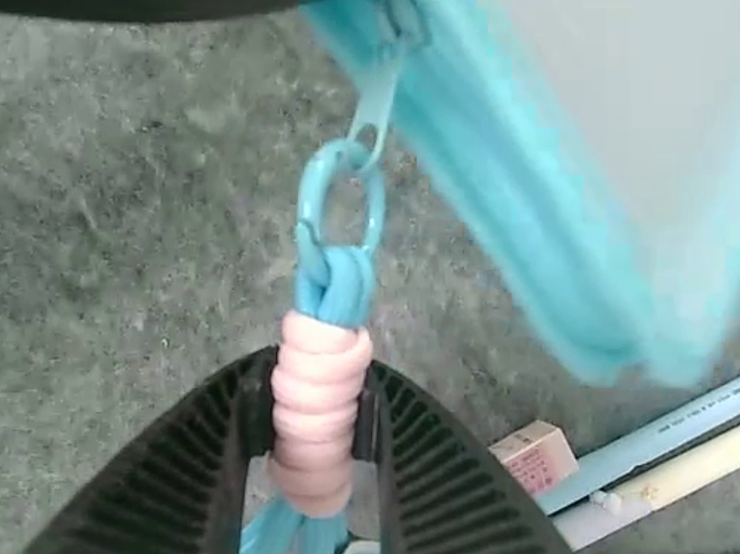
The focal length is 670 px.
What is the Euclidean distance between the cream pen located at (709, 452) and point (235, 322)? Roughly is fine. About 168 mm.
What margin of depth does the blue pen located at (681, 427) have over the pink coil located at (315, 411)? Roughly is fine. About 115 mm.
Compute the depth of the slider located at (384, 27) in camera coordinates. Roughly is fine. About 124 mm.
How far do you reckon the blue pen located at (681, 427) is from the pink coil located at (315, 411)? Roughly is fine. About 166 mm.
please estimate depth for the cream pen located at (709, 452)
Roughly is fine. About 234 mm.
